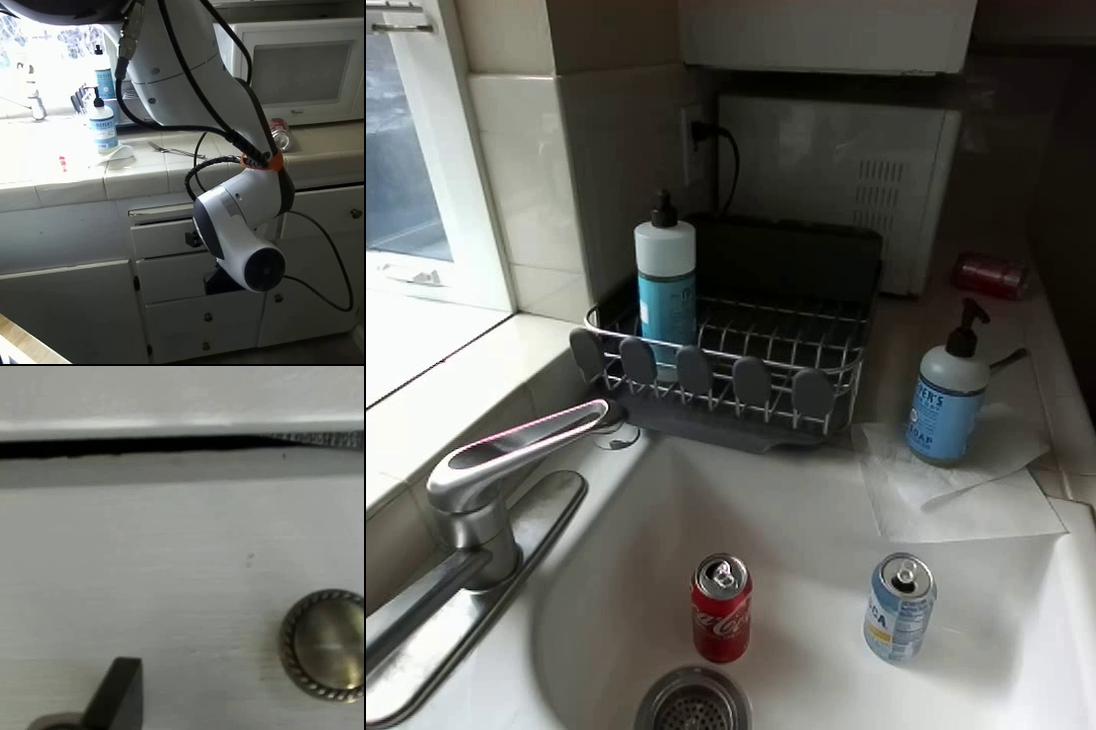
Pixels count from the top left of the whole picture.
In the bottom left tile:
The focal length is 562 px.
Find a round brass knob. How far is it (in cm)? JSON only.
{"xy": [336, 646], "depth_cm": 15.2}
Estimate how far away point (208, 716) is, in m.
0.16
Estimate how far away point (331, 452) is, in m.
0.19
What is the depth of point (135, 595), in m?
0.17
